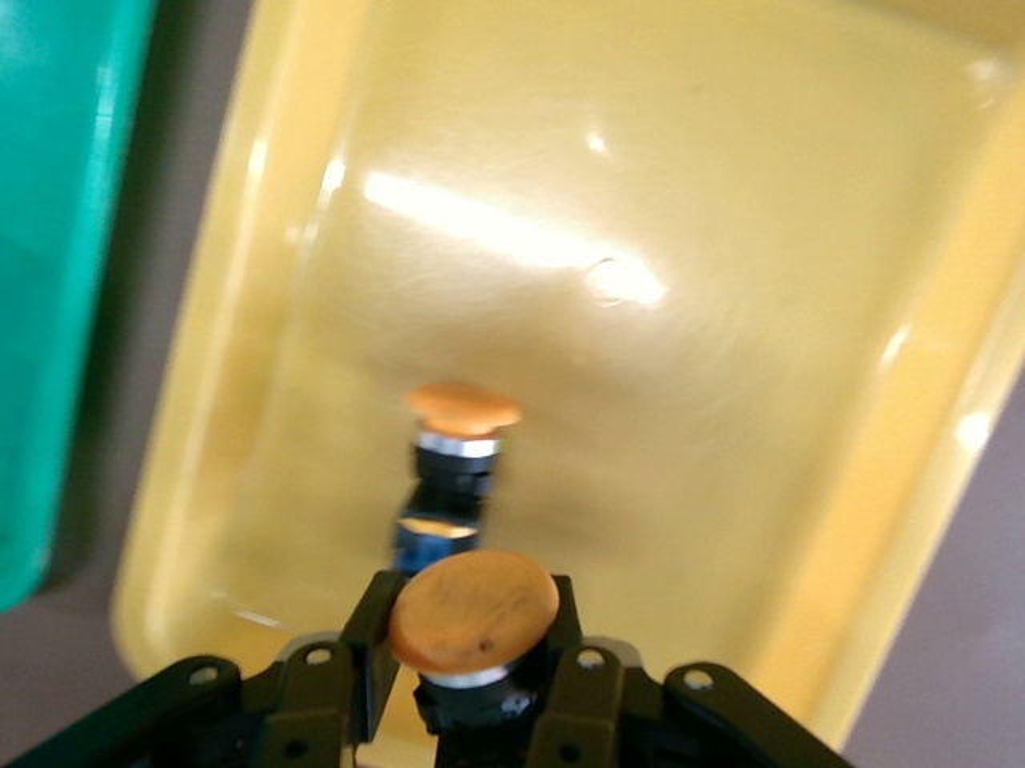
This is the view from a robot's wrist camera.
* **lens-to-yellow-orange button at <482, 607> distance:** 0.135 m
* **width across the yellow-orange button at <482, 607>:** 0.037 m
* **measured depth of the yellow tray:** 0.220 m
